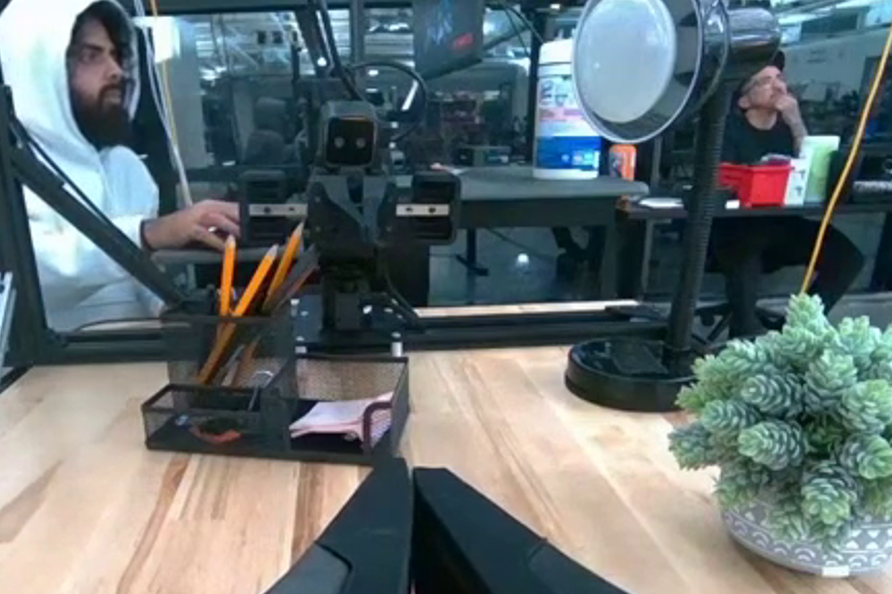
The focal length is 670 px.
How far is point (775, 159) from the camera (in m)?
2.29
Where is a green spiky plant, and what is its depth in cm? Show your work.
Pixel: (839, 427)
Edges: (836, 326), (836, 543)
Apparent span = 543 − 326 = 217 px
True span ≈ 10.8 cm
Distance from the camera = focal length × true span / apparent span = 670 × 10.8 / 217 = 33.3 cm
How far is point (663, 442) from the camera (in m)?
0.53
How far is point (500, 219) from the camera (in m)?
1.04
